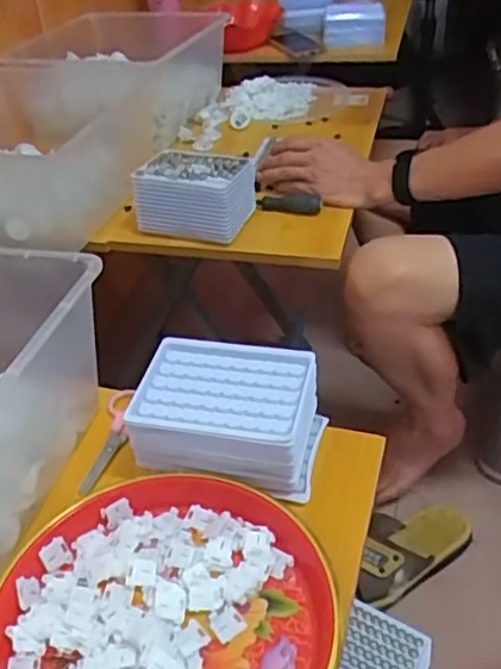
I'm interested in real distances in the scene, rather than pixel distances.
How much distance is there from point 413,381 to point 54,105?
2.163ft

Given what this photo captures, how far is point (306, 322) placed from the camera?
1.321 metres

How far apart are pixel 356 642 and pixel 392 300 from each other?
0.429m

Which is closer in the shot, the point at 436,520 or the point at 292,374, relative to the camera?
the point at 292,374

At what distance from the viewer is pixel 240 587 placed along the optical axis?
445mm

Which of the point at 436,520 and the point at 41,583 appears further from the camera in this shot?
the point at 436,520

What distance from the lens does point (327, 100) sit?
1100 mm

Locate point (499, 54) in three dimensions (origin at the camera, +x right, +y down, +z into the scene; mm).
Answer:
(610, -688, 1671)

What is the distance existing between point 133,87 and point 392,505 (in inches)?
29.52

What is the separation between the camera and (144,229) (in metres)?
0.825

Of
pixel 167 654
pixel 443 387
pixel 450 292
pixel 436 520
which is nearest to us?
pixel 167 654

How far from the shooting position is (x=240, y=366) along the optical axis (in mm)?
537

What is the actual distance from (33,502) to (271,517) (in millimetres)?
181

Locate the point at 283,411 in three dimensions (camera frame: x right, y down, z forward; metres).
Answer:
(0.025, 0.057, 0.500)

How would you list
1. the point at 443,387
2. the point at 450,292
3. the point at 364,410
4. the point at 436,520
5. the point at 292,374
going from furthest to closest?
the point at 364,410, the point at 436,520, the point at 443,387, the point at 450,292, the point at 292,374

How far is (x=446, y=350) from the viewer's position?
2.747 feet

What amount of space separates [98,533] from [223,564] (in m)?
0.096

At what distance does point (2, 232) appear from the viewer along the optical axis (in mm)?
821

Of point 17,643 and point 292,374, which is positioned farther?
point 292,374

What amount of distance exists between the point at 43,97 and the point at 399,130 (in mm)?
1411

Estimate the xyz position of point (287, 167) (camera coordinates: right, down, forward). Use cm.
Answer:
(4.8, -21.6, 87.2)

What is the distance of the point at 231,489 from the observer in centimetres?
49.3

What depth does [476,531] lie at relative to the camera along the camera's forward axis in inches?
40.32
